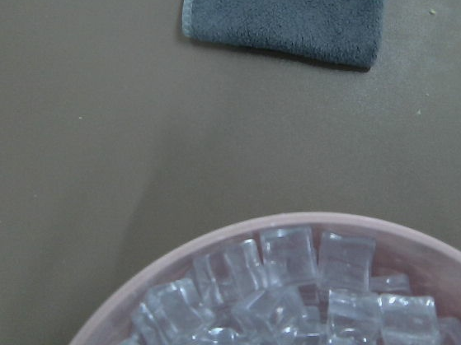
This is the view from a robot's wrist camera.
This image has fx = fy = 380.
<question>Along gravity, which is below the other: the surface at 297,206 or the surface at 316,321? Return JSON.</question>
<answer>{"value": "surface at 297,206"}</answer>
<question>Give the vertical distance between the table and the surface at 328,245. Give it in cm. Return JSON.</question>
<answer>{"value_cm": 5.5}</answer>
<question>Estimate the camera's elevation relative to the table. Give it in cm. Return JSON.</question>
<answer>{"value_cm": 23.4}</answer>
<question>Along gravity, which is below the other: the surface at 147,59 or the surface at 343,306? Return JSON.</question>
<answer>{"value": "surface at 147,59"}</answer>
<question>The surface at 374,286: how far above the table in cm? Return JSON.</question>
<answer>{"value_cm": 4.6}</answer>
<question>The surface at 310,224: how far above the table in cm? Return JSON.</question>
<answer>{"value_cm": 5.6}</answer>
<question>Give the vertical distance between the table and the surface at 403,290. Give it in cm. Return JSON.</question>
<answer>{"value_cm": 4.5}</answer>
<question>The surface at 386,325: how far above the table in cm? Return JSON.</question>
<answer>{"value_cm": 6.0}</answer>
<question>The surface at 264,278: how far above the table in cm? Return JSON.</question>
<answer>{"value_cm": 5.7}</answer>
